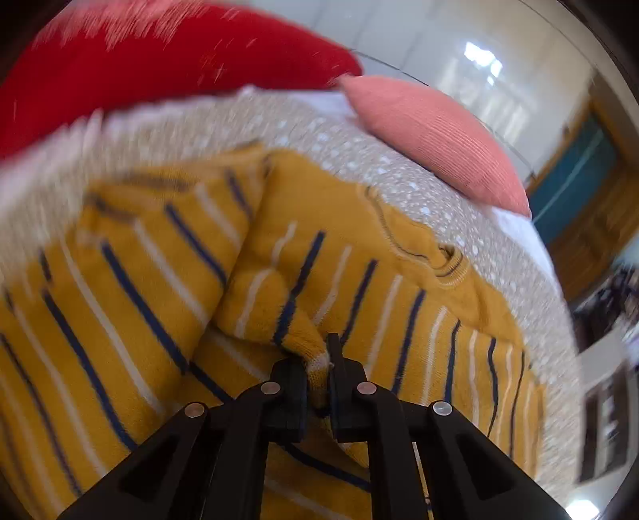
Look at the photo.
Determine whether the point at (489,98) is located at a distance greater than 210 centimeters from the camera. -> no
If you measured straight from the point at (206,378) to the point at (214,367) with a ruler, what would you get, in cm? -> 0.7
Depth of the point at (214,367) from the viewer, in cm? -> 10.3
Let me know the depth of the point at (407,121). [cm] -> 32.6
